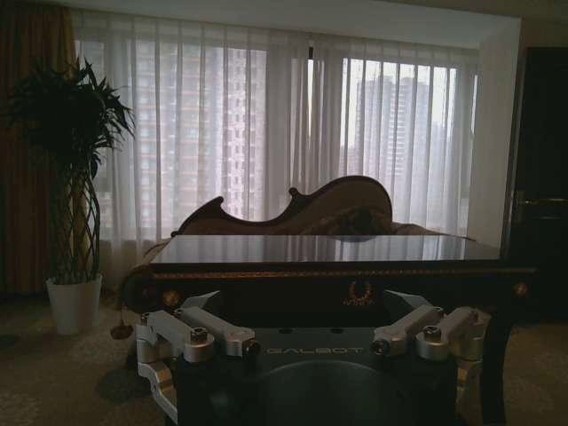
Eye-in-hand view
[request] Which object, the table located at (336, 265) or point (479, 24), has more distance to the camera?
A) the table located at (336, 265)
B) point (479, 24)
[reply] B
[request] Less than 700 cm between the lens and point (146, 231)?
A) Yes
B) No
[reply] A
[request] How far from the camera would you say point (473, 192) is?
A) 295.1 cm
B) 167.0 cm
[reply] A
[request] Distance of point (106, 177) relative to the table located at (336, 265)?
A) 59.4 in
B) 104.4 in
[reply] B
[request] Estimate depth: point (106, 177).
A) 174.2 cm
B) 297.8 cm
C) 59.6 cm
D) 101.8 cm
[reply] B
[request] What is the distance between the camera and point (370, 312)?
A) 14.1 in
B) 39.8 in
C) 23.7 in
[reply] B
